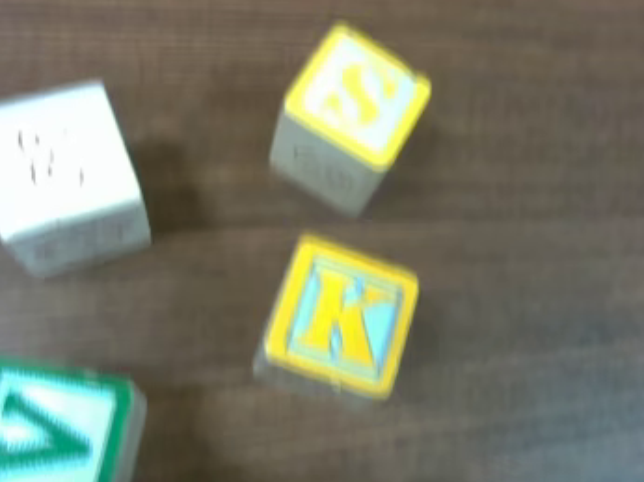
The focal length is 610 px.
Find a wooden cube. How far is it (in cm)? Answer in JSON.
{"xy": [356, 99], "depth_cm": 15.3}
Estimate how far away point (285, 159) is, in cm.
16.7
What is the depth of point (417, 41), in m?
0.199
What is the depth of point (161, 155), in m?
0.170
